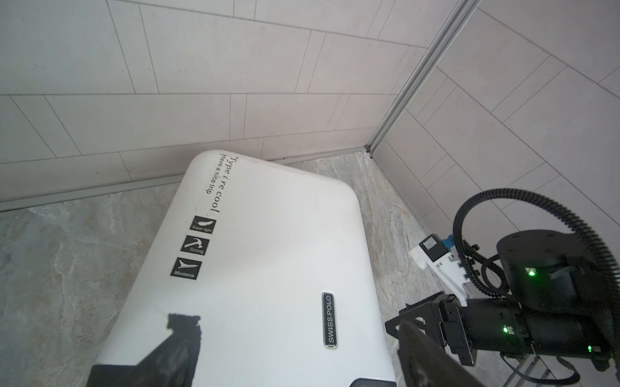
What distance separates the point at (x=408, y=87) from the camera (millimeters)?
725 millimeters
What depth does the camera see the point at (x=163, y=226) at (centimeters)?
25.9 centimeters
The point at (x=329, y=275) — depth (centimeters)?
28.3 centimeters
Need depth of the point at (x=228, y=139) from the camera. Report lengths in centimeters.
56.0 centimeters
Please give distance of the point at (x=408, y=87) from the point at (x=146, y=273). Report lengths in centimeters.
79.7 centimeters
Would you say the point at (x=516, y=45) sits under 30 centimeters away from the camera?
no
